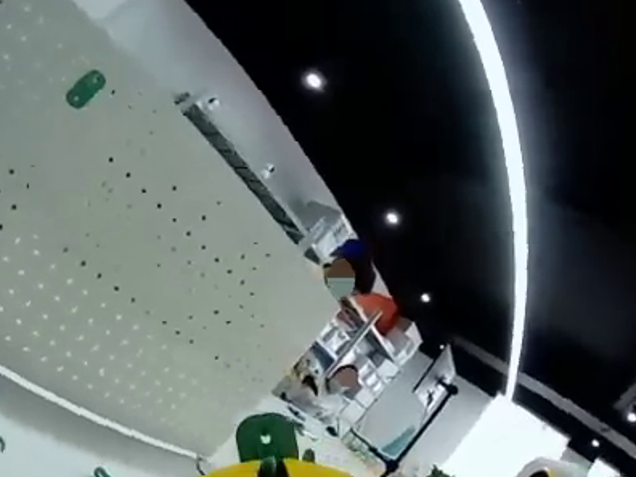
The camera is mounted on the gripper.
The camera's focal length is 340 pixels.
Of the spot at (8, 199) and the spot at (190, 188), the lower depth value goes to the spot at (8, 199).
The distance between the lens and the spot at (468, 74) is 82.0 inches.
Going straight from the spot at (468, 74) to the spot at (456, 138) covers 24.4 inches.
In this photo, of the spot at (113, 262) and the spot at (342, 211), the more distant one is the spot at (342, 211).
The image puts the spot at (456, 138) at a depth of 101.9 inches.
The z-distance from the camera to the spot at (163, 137) is 13.0 inches.
